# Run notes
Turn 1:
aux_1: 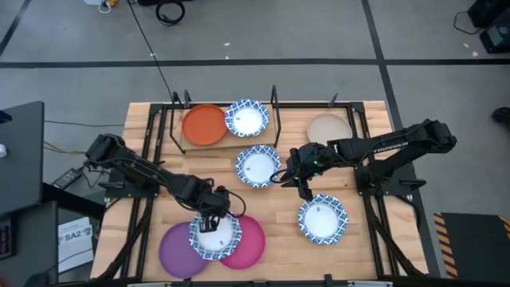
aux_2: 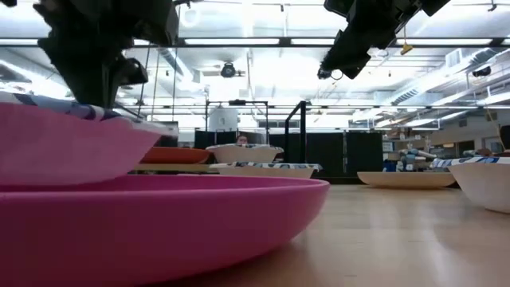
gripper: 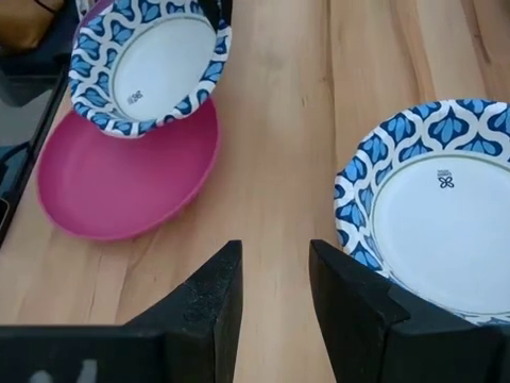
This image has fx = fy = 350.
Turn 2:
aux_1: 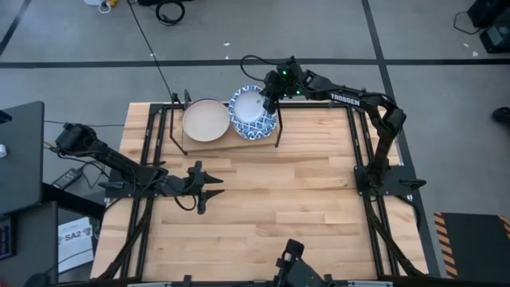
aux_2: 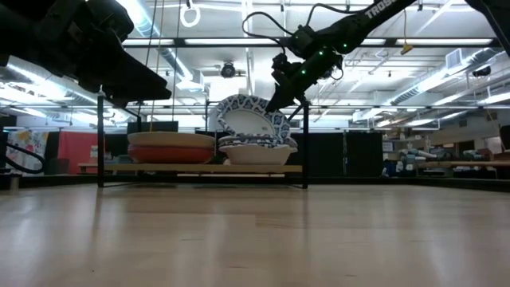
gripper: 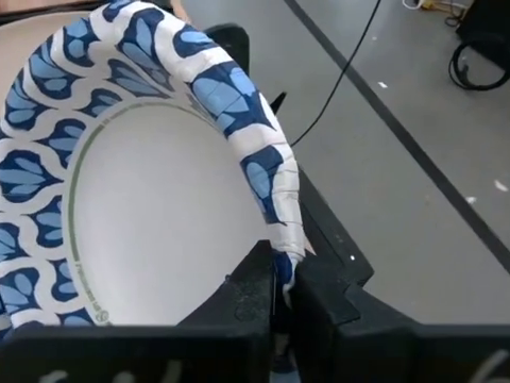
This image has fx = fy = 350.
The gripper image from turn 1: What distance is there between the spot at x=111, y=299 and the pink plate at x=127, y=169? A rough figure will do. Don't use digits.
One hundred thirty-one millimetres

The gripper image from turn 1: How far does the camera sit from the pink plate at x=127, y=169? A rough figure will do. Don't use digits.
Three hundred fifty-four millimetres

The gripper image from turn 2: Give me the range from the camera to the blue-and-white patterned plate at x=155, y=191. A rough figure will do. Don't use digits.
One hundred forty-six millimetres

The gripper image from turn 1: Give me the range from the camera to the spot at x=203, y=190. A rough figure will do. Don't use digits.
Three hundred twenty-eight millimetres

